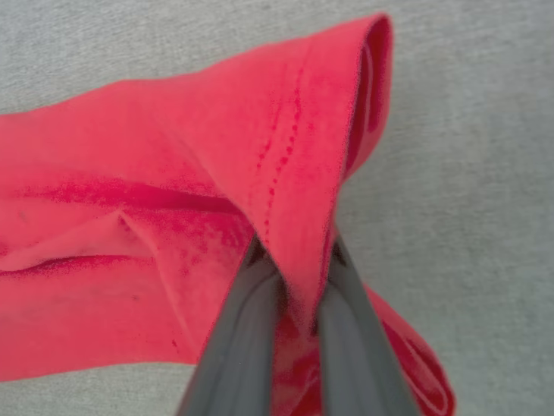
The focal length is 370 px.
From pixel 42,248 to the garment @ 111,222 it is 0.050 m.
From pixel 166,374 to pixel 222,50 it is 0.161 m.
From pixel 105,261 to pixel 498,250 it is 0.185 m.
From pixel 60,391 to pixel 123,166 it is 0.139 m.
Of the garment @ 111,222 and pixel 498,250, the camera is farther from the garment @ 111,222.
